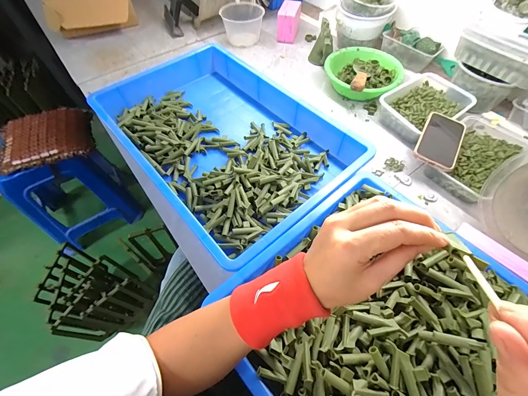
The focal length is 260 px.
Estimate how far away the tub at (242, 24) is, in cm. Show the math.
Edges: (218, 12), (265, 12)
Physical span ≈ 15.6 cm
Span in the image = 265 - 218 = 47 px
Depth = focal length · physical span / span in the image = 260 · 15.6 / 47 = 86.3 cm
